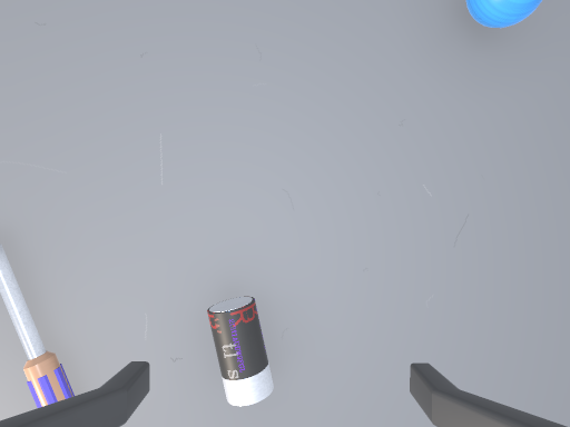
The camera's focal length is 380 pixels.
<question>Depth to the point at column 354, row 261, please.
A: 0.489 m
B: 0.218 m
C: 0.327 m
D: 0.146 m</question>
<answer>B</answer>
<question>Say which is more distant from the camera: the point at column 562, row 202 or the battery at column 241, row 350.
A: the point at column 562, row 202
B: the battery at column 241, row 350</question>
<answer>A</answer>
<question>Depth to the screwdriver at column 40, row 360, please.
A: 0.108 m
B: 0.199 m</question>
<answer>B</answer>
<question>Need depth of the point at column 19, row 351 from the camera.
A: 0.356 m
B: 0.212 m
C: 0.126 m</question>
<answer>B</answer>
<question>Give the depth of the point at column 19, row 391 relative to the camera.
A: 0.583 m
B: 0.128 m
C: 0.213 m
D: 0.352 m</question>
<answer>C</answer>
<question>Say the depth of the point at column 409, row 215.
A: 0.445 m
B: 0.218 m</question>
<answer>B</answer>
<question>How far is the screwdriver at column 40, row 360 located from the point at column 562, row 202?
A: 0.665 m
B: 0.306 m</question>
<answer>B</answer>
